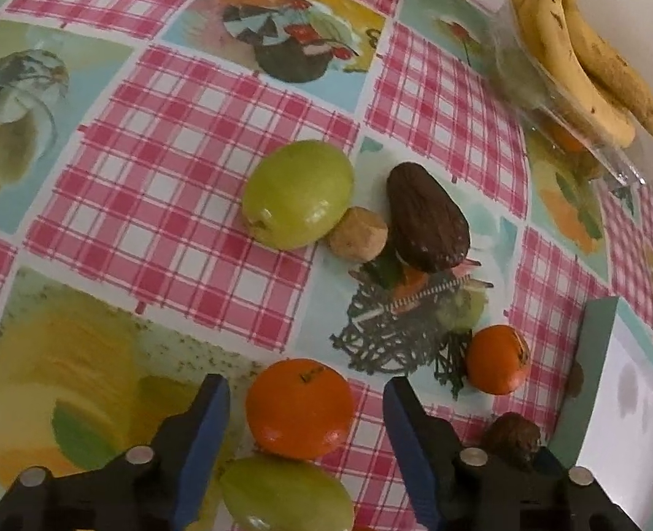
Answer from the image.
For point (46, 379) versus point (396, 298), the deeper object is point (396, 298).
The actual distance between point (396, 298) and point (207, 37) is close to seventeen centimetres.
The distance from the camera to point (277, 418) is twelve centimetres.
